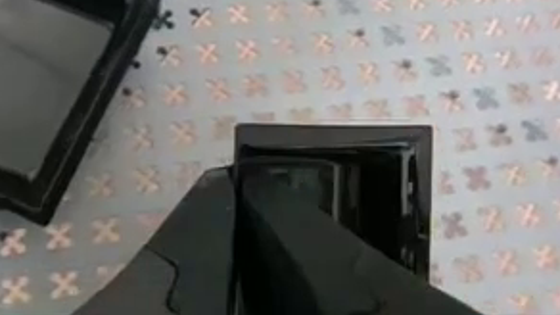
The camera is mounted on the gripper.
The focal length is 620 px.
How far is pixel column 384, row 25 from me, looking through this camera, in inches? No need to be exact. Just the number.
7

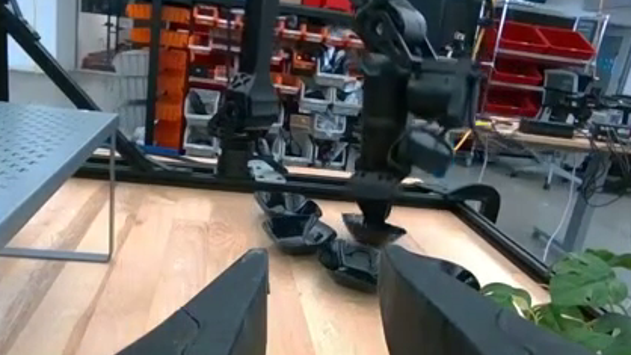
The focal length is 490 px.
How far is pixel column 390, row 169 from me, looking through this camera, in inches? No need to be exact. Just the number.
25

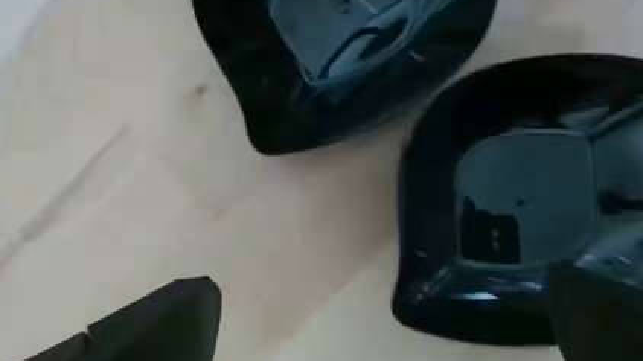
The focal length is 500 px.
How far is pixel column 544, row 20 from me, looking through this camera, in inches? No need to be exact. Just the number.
7

